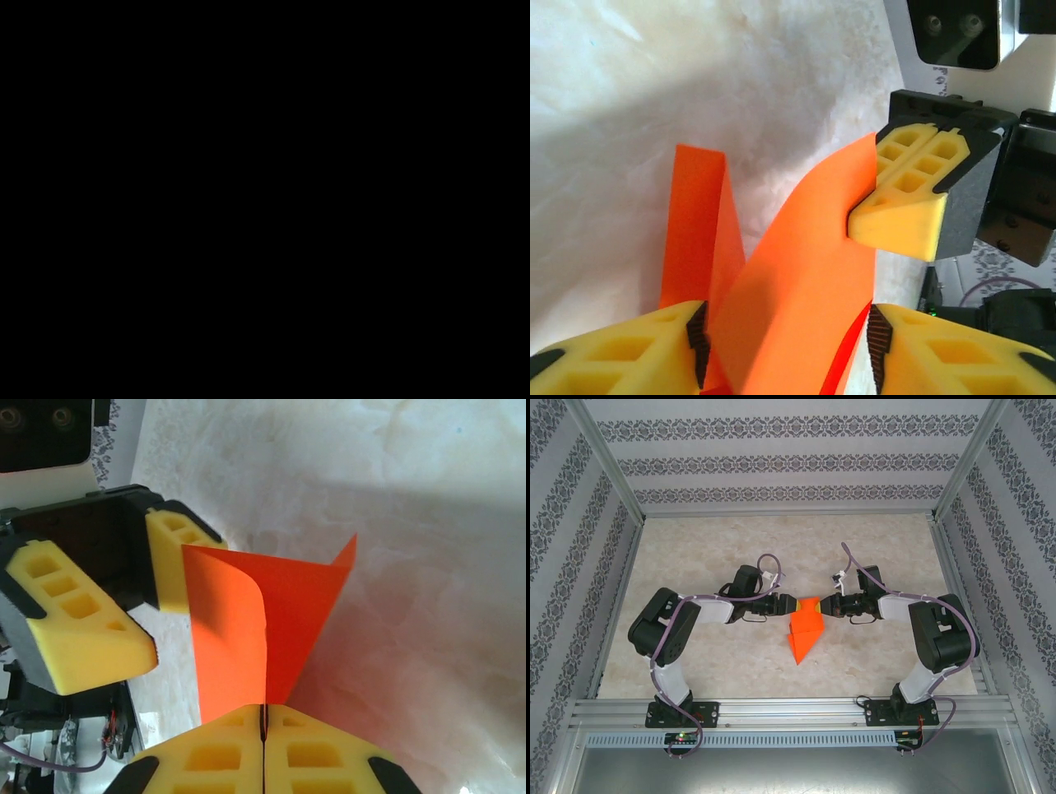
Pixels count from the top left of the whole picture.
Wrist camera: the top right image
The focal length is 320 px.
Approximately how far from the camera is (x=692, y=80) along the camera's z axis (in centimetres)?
16.0

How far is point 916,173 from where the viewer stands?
0.135 meters

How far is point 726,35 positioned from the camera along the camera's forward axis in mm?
185

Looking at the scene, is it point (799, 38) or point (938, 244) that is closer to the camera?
point (938, 244)

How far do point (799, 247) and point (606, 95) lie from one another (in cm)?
9.4

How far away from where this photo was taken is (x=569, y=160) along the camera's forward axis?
110mm

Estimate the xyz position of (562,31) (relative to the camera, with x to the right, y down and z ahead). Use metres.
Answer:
(-0.080, -0.060, 0.114)

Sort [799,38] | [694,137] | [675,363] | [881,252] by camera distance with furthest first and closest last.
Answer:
[881,252] > [799,38] > [694,137] > [675,363]

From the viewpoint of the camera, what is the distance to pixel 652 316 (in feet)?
0.262

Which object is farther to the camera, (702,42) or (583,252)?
(702,42)

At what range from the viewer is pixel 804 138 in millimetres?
242

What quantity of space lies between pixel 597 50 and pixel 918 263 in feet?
1.467

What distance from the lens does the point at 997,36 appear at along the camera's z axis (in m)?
0.128

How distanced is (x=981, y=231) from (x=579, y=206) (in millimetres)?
184

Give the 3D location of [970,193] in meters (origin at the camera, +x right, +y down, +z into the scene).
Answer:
(0.075, -0.003, 0.132)

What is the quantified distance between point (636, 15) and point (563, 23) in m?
0.033

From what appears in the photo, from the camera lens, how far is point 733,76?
0.186 meters
